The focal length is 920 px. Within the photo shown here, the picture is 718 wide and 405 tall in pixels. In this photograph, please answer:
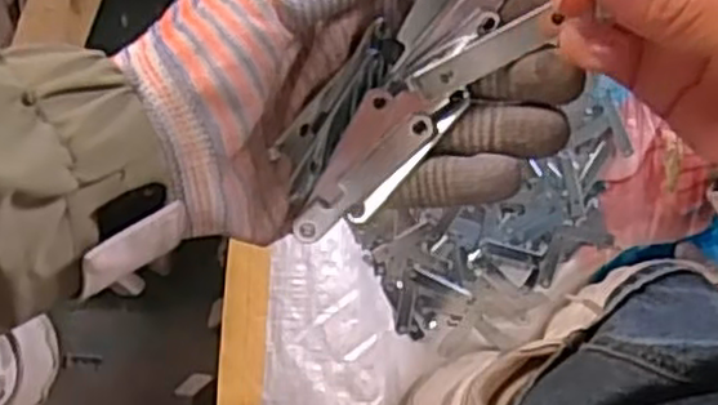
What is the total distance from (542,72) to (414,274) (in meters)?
0.430

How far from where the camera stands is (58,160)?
0.745 feet

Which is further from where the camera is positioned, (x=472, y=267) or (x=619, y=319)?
(x=472, y=267)

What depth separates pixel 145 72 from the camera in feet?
0.818

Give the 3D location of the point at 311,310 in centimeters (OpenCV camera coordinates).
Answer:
(-3.3, 7.5, 64.5)

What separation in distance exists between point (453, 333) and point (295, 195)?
432 mm

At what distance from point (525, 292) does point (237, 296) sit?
22.2 cm

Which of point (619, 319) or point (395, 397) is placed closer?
point (619, 319)

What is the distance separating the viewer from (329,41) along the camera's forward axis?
0.275m

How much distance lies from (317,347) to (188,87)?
41.8 cm

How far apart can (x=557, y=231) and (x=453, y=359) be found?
0.411 feet

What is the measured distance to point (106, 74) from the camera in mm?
245

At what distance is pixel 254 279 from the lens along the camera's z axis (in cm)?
62.8

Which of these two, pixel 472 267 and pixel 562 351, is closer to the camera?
pixel 562 351

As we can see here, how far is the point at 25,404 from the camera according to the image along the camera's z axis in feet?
2.057

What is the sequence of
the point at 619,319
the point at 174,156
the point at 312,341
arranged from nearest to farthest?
the point at 174,156 → the point at 619,319 → the point at 312,341

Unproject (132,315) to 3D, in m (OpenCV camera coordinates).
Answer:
(-0.165, 0.082, 0.672)

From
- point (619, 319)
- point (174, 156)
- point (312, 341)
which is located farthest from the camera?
point (312, 341)

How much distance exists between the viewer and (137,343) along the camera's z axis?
67.3 centimetres

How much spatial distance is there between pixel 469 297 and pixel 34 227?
1.619 ft

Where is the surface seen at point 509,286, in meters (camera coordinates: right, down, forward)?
(0.114, 0.064, 0.697)

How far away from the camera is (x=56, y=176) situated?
225mm

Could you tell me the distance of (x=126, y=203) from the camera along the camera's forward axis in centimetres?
24.5
